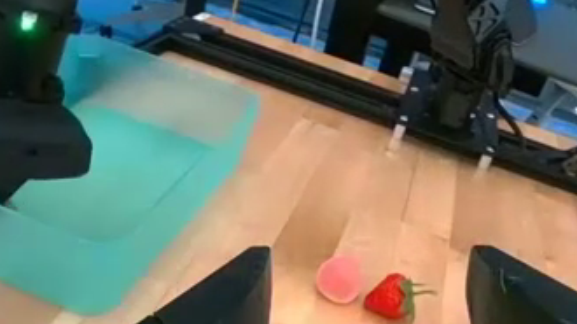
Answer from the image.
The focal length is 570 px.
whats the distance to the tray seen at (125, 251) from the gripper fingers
That's about 0.252 metres.

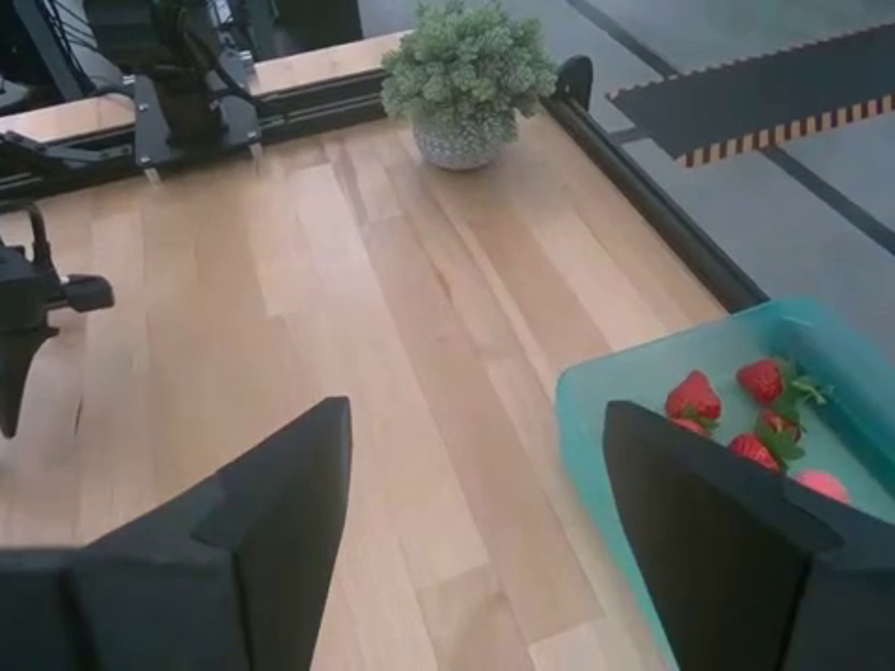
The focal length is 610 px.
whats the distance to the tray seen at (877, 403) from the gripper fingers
That's about 0.355 metres.

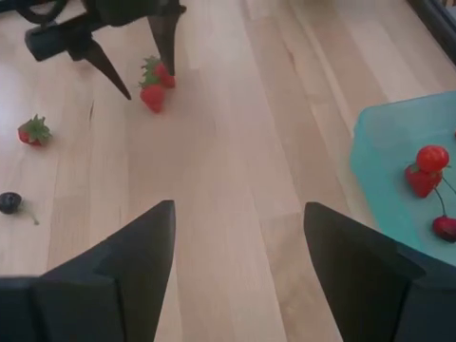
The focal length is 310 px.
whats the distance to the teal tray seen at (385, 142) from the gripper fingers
That's about 0.299 metres.

